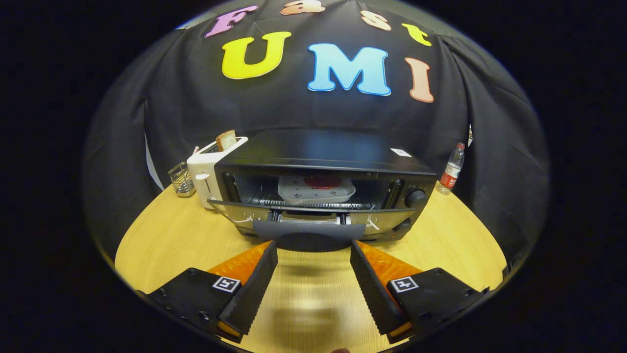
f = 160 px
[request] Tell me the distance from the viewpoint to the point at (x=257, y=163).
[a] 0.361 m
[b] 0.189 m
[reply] b
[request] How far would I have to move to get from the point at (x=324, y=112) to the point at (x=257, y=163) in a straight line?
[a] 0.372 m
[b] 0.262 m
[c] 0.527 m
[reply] c
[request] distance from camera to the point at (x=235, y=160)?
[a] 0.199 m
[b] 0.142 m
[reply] a
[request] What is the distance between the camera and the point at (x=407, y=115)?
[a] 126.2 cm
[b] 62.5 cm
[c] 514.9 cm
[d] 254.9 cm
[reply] b
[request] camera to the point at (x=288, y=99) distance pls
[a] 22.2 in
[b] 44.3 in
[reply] a
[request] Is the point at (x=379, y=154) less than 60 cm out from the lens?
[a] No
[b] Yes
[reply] b
